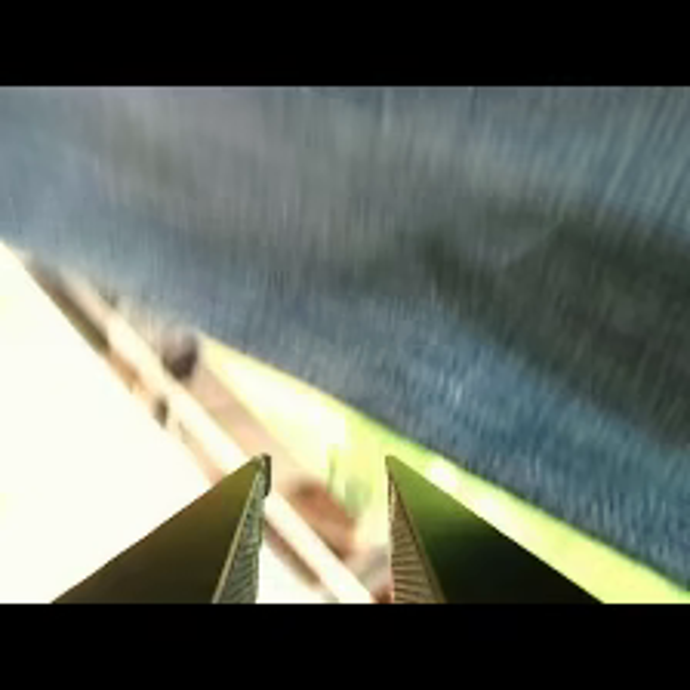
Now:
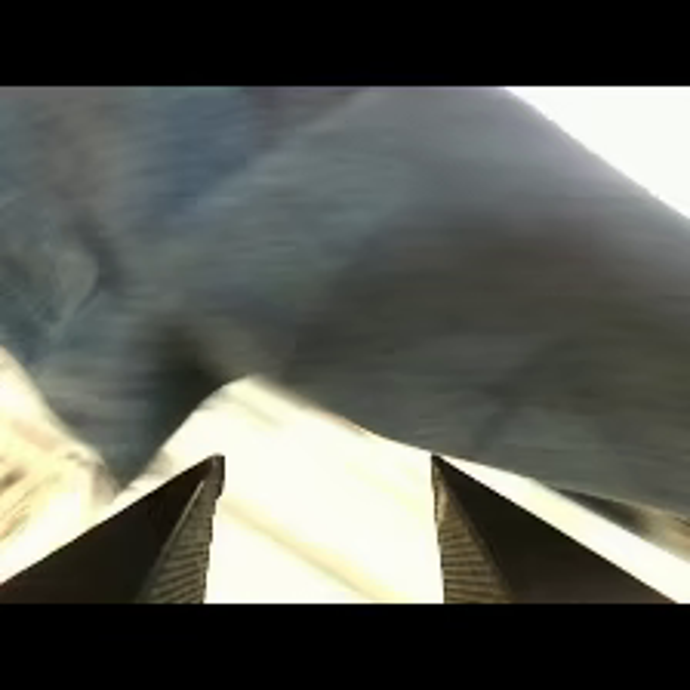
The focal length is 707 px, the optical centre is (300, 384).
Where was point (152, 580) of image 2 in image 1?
on the gripper
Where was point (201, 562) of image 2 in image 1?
on the gripper
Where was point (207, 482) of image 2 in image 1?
on the gripper
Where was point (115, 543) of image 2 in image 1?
on the gripper
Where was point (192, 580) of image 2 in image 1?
on the gripper
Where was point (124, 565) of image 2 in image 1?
on the gripper
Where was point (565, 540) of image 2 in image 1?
on the gripper
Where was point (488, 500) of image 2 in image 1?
on the gripper
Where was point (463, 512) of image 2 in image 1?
on the gripper
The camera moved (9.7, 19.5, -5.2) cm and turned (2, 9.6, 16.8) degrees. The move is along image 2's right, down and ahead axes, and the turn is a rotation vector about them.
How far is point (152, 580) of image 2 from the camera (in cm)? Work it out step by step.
Match in image 1: it moves with the camera, so can't triangulate
Depth by eye ~ 11.8 cm
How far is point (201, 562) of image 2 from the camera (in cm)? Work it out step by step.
Match in image 1: it moves with the camera, so can't triangulate
Depth by eye ~ 14.9 cm
